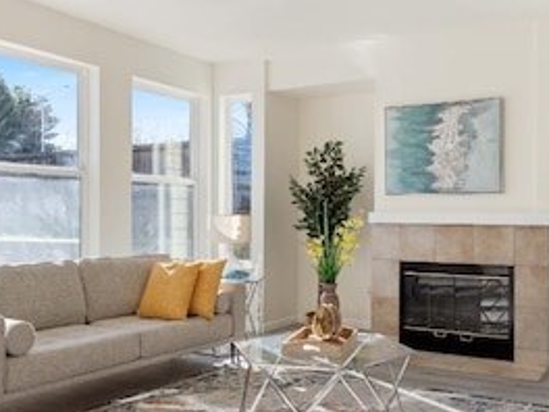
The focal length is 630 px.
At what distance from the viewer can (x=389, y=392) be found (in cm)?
399

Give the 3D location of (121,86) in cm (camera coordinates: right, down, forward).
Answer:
(-128, -102, 554)

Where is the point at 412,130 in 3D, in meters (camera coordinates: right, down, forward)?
(1.22, -0.66, 5.34)

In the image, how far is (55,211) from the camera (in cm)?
513

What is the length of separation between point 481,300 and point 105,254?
3133mm

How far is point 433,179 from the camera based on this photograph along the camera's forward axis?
524cm

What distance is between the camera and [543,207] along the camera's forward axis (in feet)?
15.4

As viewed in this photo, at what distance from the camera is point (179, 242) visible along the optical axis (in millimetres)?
6362

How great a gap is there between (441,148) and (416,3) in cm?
126

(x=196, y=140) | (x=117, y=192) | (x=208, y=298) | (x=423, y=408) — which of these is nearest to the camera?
(x=423, y=408)

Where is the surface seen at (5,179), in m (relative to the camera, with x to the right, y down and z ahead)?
(-1.94, -0.19, 4.82)

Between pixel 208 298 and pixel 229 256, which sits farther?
pixel 229 256

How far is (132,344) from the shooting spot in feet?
13.1

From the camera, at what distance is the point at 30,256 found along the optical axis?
4.96 m

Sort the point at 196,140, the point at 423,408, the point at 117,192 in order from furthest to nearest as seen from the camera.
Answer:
the point at 196,140 > the point at 117,192 > the point at 423,408

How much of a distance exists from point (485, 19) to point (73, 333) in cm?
380

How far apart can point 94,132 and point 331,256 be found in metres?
2.32

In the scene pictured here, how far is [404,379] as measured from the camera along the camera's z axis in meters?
4.40

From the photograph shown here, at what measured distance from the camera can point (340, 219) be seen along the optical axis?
5.79 metres

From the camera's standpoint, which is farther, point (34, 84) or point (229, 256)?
point (229, 256)

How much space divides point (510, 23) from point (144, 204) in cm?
358

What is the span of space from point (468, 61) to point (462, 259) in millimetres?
1650
